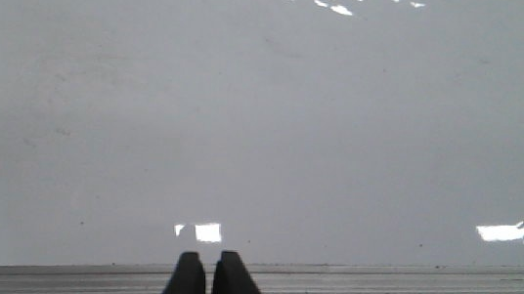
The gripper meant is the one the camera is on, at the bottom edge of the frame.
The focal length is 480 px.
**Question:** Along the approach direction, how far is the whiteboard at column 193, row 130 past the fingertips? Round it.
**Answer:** 8 cm

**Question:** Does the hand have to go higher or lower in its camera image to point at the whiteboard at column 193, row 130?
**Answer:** up

